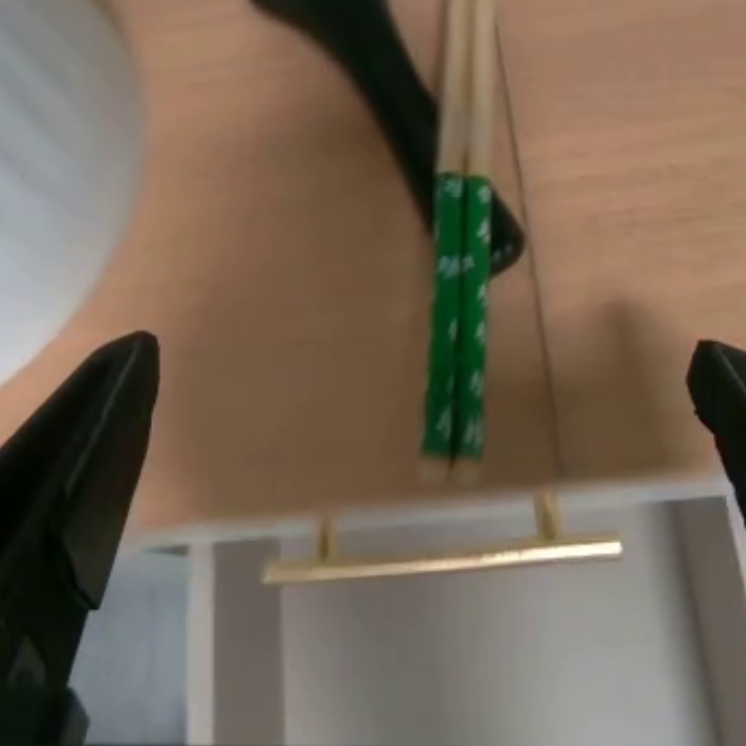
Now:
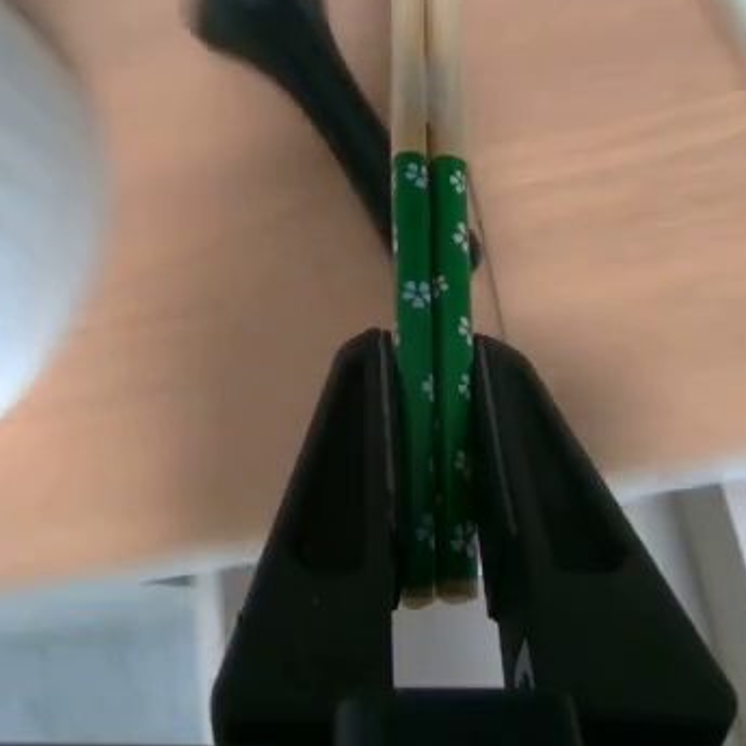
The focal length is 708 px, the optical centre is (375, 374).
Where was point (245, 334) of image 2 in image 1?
[275, 306]
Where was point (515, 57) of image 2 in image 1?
[571, 46]
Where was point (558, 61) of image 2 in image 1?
[615, 54]
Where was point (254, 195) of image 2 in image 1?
[292, 166]
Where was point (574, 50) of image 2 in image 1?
[632, 44]
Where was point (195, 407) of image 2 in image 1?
[219, 377]
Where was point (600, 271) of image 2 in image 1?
[642, 271]
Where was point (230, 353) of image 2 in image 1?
[258, 325]
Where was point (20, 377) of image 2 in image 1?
[41, 332]
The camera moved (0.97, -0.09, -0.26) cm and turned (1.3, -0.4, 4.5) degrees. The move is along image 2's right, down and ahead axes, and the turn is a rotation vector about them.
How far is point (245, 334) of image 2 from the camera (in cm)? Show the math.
Same point in image 1: (275, 306)
Lens distortion: small
With the camera's turn undone = (275, 306) rotated by (-1.3, 0.4, -4.5) degrees = (276, 330)
Disparity in x = 276 − 245 = 31 px
Pixels from centre = 276 − 375 = -99 px
Depth = (focal length × move right − pixels from centre × move ahead) ÷ disparity = (708 × 0.97 − (-99) × (-0.26)) ÷ 31 = (686.76 − 25.74) ÷ 31 = 661.02 ÷ 31 = 21.3 cm
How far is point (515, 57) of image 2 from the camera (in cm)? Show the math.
Same point in image 1: (571, 46)
Lens distortion: small
With the camera's turn undone = (571, 46) rotated by (-1.3, 0.4, -4.5) degrees = (549, 50)
Disparity in x = 549 − 515 = 34 px
Pixels from centre = 549 − 375 = 174 px
Depth = (focal length × move right − pixels from centre × move ahead) ÷ disparity = (708 × 0.97 − 174 × (-0.26)) ÷ 34 = (686.76 − (-45.24)) ÷ 34 = 732 ÷ 34 = 21.5 cm
